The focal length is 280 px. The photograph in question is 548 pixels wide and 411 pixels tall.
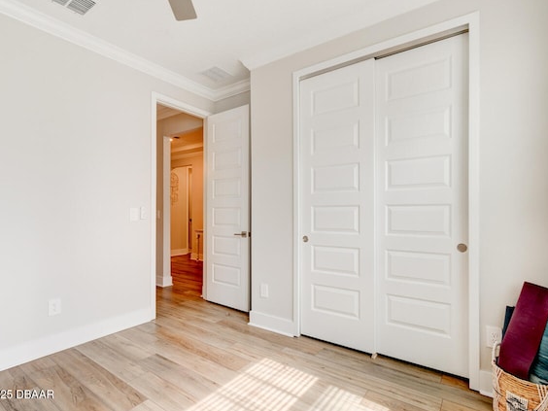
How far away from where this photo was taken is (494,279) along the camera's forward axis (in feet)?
5.64

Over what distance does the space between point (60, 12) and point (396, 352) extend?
3.70m

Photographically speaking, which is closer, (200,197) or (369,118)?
(369,118)

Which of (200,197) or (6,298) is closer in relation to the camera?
(6,298)

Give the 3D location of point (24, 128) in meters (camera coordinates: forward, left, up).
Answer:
(2.27, 1.90, 0.59)

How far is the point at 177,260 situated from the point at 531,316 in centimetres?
645

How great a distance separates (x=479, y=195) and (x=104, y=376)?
280cm

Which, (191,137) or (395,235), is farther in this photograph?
(191,137)

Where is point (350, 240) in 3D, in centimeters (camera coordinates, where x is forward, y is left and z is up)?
(233, -64, -29)

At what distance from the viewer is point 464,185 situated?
6.04 ft

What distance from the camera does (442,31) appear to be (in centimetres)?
189

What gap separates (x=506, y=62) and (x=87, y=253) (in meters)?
3.48

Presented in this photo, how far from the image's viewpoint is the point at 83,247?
2.59 metres

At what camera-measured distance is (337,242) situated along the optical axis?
2.41m

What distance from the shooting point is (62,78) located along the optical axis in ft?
8.15

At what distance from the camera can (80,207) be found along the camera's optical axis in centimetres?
257

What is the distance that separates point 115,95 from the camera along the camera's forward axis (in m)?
2.83

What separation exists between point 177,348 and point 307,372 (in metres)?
1.12

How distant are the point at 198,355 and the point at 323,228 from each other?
1443mm

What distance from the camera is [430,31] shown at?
1.93 meters

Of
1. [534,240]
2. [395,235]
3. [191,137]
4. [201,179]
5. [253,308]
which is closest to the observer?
[534,240]

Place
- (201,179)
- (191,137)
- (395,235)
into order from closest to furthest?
1. (395,235)
2. (191,137)
3. (201,179)

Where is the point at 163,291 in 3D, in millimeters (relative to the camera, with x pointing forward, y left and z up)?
(4205, 1589, -1239)
